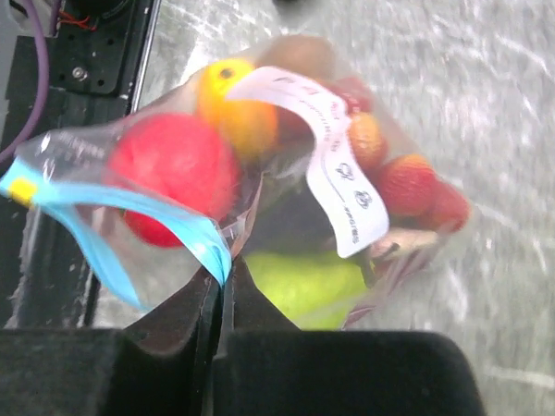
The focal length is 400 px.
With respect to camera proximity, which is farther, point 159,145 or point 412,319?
point 412,319

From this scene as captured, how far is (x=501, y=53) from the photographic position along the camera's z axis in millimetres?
360

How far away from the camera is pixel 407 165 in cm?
23.7

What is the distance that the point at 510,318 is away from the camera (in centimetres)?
33.9

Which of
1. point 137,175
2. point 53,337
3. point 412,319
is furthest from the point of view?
point 412,319

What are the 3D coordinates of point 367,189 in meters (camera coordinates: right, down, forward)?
(0.045, -0.010, 0.210)

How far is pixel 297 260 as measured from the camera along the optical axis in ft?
0.703

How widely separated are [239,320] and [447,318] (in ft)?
0.994

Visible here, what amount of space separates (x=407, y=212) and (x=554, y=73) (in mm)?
231

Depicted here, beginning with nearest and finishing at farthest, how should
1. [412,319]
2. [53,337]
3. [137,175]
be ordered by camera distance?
[53,337]
[137,175]
[412,319]

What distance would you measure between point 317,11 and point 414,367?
38.8 cm

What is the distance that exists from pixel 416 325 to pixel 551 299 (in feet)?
0.354

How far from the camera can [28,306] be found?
346 millimetres

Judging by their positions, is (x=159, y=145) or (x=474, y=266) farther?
(x=474, y=266)

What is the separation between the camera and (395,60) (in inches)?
14.27

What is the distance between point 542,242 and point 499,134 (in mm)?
95

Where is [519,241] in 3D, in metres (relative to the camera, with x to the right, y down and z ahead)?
(0.196, 0.028, 0.344)

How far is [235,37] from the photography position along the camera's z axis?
0.369 m

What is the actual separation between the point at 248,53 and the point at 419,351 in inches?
14.08

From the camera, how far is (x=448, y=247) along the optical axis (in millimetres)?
345

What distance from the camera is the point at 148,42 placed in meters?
0.371

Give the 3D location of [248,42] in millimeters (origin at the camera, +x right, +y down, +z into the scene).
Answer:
(-27, -152, 368)

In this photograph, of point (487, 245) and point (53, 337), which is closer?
point (53, 337)
